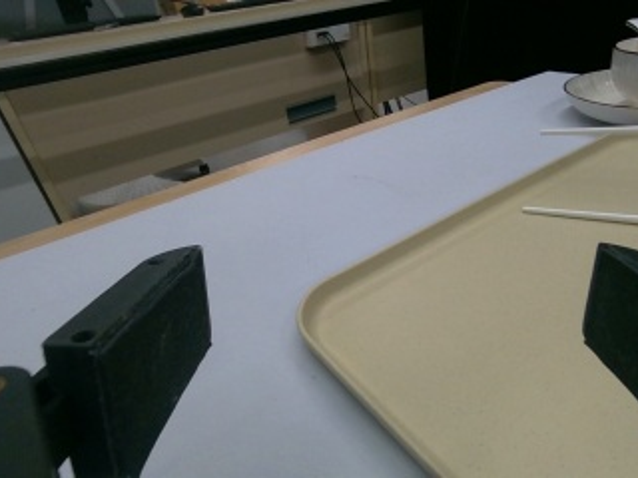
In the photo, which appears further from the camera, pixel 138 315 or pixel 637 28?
pixel 637 28

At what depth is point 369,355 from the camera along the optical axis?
0.208m

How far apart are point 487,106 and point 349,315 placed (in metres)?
0.418

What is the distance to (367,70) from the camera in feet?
5.035

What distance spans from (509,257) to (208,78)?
1234mm

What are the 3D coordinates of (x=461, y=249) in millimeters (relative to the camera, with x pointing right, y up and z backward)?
(92, -7, -271)

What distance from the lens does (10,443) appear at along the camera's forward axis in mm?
50

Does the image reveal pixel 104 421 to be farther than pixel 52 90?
No

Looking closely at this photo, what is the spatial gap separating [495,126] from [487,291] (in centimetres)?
30.1

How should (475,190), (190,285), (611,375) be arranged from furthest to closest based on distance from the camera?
1. (475,190)
2. (611,375)
3. (190,285)

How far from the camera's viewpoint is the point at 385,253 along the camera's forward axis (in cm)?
26.6

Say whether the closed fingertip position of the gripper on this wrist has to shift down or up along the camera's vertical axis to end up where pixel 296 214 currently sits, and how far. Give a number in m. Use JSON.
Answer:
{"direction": "up", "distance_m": 0.027}

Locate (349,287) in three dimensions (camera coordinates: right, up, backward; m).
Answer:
(0.018, -0.029, -0.253)

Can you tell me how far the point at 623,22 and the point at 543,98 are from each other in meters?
0.570

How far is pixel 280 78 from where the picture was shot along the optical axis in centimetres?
140.3

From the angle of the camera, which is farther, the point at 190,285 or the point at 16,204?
the point at 16,204

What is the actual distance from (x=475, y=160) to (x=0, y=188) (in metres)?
1.159

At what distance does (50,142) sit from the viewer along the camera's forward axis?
1.181 meters

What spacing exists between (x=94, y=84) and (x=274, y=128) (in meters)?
0.528

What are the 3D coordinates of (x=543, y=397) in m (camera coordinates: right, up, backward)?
(0.093, -0.066, -0.172)

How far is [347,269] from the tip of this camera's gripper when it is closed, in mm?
144

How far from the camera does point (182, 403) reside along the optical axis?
0.666 ft

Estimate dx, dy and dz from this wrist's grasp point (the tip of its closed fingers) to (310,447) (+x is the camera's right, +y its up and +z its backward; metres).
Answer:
(-0.021, -0.077, -0.061)

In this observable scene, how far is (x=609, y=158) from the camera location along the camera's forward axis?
351mm

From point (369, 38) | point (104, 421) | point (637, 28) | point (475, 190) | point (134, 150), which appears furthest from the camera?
point (369, 38)

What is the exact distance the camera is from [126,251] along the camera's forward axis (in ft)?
1.118

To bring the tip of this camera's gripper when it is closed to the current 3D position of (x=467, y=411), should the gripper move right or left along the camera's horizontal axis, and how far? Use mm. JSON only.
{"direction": "right", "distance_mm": 43}
